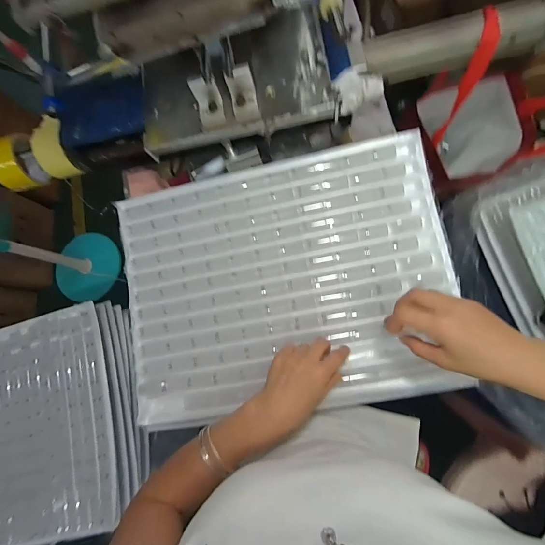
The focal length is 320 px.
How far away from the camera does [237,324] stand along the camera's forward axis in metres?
0.444

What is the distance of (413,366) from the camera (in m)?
0.415

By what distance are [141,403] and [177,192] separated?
0.314 m

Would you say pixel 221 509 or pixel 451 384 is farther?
pixel 451 384

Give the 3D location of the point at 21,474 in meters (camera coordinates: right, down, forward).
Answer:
(-0.539, 0.432, 0.679)

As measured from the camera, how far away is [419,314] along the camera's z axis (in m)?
0.310

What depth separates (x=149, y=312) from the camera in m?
0.466

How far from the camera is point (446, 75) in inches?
21.77

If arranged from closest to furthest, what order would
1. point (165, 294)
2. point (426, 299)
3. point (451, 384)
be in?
point (426, 299), point (451, 384), point (165, 294)

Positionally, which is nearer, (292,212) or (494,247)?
(292,212)

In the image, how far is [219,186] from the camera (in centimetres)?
47.0

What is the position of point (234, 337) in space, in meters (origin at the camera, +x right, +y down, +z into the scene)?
(-0.053, 0.091, 0.443)

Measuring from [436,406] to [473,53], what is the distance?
2.410 feet

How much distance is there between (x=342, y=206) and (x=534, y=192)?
1.531ft

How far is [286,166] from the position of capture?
1.557 ft

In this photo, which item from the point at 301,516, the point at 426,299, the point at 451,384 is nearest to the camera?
the point at 301,516

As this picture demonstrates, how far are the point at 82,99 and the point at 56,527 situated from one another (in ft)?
2.610

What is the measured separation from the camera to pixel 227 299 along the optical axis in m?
0.451

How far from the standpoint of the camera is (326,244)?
0.450 metres

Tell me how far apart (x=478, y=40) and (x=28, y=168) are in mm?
773

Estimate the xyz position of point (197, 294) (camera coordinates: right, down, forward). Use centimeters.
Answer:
(-10.8, 3.3, 45.9)

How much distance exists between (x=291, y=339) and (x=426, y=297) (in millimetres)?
188

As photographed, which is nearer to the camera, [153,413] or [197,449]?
[197,449]
